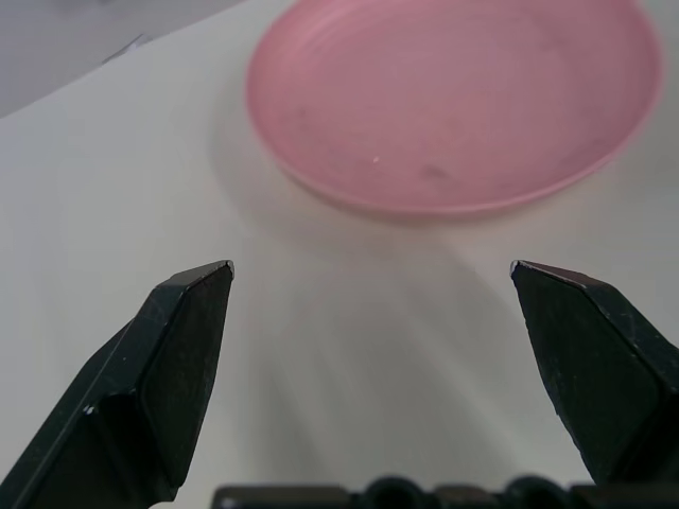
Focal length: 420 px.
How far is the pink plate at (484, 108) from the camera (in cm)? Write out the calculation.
True span ≈ 18.7 cm
Edge pixels: (248, 108), (650, 108)
Span in the image = 650 - 248 = 402 px
Depth = focal length * true span / span in the image = 420 * 18.7 / 402 = 19.5 cm
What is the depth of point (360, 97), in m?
0.223
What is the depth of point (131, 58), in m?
0.283
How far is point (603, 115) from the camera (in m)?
0.188
